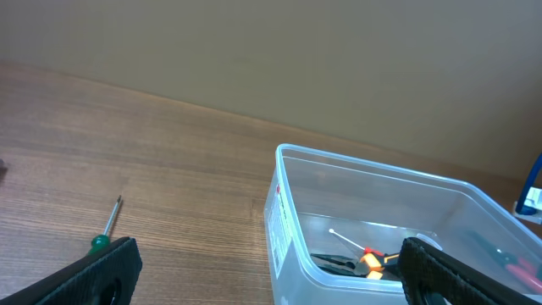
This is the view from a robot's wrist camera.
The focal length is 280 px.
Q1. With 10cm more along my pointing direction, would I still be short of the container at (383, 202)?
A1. Yep.

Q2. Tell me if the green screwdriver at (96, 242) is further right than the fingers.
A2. Nope.

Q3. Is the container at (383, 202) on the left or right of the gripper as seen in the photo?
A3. Right.

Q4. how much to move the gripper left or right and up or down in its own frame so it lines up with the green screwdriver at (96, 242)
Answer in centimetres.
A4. 16.1cm to the left / 11.3cm down.

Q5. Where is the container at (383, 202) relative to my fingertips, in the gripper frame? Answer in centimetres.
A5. 16.1cm to the right / 16.6cm down / 25.4cm forward.

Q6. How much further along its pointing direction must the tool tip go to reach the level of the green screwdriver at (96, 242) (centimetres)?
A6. ~11.9cm.

